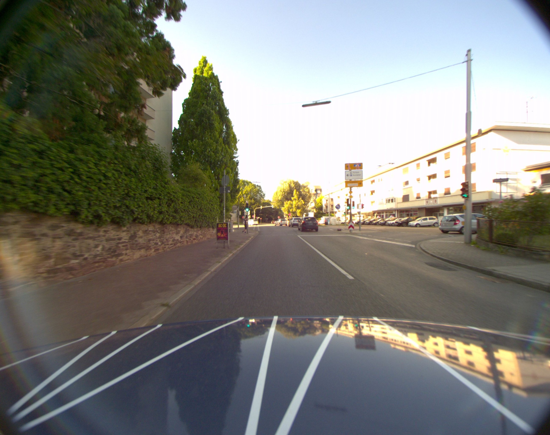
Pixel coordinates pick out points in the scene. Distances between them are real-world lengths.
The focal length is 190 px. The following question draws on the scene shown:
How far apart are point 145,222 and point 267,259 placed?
4614mm

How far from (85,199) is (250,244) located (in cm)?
894

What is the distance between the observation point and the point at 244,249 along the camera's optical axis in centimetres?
1077

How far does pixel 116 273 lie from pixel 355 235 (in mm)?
15776

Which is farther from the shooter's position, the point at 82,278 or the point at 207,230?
the point at 207,230

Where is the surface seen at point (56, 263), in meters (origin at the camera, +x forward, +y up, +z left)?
(4.24, -0.96, 4.82)

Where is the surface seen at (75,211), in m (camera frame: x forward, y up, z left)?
(4.40, 0.18, 4.57)

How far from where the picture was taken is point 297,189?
72723 millimetres

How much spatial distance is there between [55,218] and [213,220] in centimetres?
922

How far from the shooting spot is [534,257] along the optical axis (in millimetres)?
5990

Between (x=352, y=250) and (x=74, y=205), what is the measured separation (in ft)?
32.6

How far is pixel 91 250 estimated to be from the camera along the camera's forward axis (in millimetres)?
5078

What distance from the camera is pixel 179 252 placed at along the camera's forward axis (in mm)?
8795

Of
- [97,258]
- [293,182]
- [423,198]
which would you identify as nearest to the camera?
[97,258]

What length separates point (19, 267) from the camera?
143 inches

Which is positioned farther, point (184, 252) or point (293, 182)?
point (293, 182)

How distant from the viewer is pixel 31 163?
12.0 feet

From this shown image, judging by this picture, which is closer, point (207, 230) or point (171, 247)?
point (171, 247)

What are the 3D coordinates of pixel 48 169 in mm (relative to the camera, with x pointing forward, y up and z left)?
(3837, 995, 4530)

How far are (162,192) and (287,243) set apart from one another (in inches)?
290

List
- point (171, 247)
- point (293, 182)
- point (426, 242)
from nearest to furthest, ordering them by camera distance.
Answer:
point (171, 247) → point (426, 242) → point (293, 182)

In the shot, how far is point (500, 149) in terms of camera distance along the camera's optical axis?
24464mm

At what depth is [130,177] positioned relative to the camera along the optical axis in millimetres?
5955
